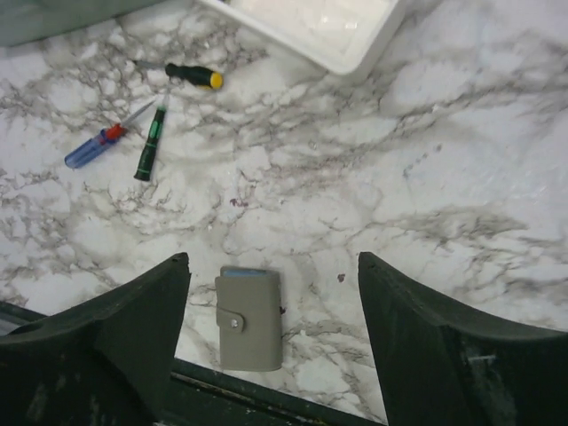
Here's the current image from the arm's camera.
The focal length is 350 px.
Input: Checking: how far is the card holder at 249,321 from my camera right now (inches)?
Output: The depth of the card holder at 249,321 is 14.9 in.
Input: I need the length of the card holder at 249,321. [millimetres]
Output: Tip to tip, the card holder at 249,321 measures about 111 mm.
